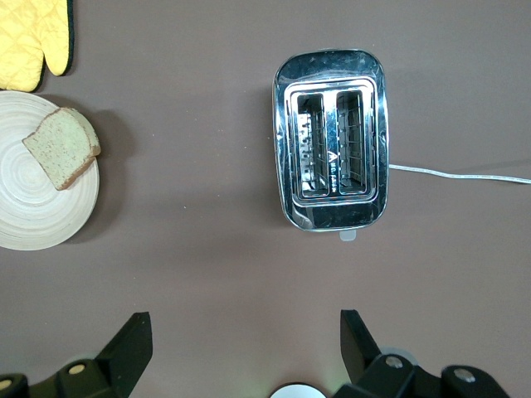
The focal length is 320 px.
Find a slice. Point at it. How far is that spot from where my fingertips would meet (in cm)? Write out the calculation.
Where the fingertips would meet: at (246, 317), depth ≈ 16.4 cm
Slice: at (63, 144), depth ≈ 61.1 cm
Ahead = object depth - fingertip depth = 61.1 - 16.4 = 44.7 cm
Right of the fingertips ≈ -38.1 cm
Down from the fingertips ≈ -16.7 cm
Total distance = sqrt(ahead^2 + right^2 + down^2) = sqrt(44.7^2 + (-38.1)^2 + (-16.7)^2) = 61.1 cm
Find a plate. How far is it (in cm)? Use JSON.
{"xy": [41, 215], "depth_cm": 64.8}
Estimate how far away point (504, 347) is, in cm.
67.2
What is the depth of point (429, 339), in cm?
67.8
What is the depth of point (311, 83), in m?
0.423
